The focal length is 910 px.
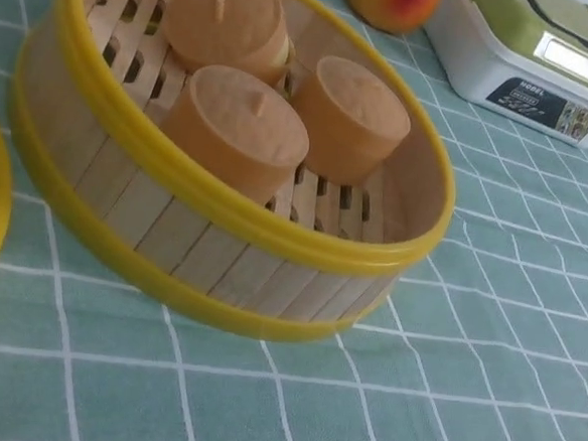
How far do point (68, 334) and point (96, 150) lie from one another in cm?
7.4

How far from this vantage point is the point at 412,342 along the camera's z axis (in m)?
0.47

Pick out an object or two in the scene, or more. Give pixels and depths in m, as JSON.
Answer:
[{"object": "basket", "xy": [141, 211], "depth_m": 0.367}]

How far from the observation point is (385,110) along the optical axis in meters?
0.48

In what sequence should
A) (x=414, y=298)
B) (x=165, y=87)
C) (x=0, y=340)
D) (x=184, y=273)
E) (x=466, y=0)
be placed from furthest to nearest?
(x=466, y=0), (x=414, y=298), (x=165, y=87), (x=184, y=273), (x=0, y=340)

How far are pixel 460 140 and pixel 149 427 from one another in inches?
16.05

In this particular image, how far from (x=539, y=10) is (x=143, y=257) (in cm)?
46.3

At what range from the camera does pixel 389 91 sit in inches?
19.71

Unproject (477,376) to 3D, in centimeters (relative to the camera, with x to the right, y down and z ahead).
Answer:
(9.9, 8.4, 48.9)

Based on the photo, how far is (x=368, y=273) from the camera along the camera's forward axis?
0.39m

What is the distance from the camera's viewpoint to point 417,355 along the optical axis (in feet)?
1.54

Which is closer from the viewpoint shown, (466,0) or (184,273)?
(184,273)

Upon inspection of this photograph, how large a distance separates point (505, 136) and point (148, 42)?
373 millimetres

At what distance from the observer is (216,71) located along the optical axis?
40.4 centimetres

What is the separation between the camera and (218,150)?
37.7 cm

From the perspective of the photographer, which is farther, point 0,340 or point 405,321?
point 405,321

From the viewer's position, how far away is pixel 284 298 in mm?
389

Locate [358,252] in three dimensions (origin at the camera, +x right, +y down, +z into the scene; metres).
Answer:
(0.027, 0.013, 0.380)
